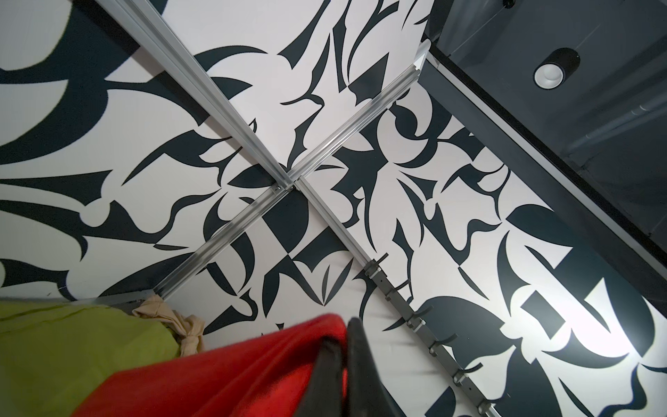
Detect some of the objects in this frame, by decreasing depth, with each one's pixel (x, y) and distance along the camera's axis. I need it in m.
- black cylindrical ceiling light: [551, 73], 1.423 m
- beige knotted cloth: [189, 330], 0.491 m

